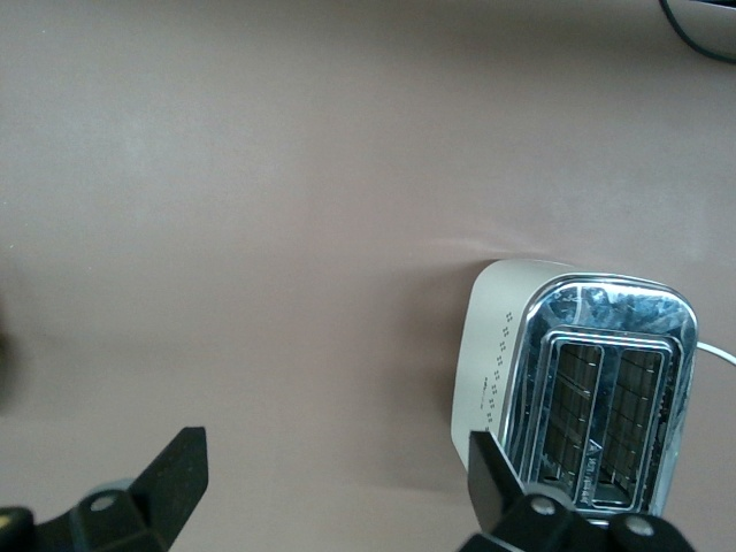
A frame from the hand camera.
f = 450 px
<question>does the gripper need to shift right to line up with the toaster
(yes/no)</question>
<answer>Yes</answer>
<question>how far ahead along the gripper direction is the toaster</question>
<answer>Approx. 0.218 meters</answer>
